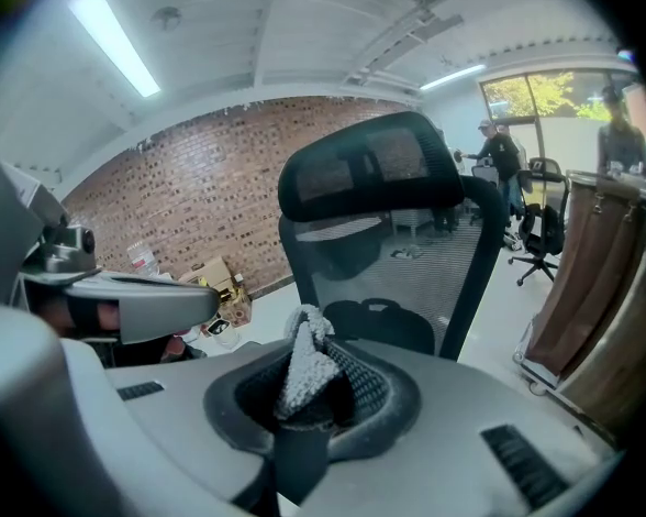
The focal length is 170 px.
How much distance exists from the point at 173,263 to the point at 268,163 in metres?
1.663

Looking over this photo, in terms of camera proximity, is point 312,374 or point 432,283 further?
point 432,283

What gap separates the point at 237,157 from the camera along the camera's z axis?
1607mm

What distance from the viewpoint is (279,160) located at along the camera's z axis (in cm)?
181.6

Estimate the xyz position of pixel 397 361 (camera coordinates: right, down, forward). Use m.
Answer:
(0.037, 0.050, 0.071)

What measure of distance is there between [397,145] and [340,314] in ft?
1.263

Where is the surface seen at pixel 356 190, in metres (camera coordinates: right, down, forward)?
(0.059, -0.118, 0.277)

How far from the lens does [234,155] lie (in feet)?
5.195

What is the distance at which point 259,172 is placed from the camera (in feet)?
5.759

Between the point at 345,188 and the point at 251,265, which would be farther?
the point at 251,265

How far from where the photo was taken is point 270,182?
1.840 m

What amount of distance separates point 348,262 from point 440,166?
0.810ft

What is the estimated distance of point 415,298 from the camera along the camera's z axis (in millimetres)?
313

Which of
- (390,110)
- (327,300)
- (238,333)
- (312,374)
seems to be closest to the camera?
(312,374)

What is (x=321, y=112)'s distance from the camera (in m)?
1.856

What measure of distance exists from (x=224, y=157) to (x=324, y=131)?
135.8cm

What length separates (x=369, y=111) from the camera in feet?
6.971

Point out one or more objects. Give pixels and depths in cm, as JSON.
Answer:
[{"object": "cloth", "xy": [300, 356], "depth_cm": 8.9}]
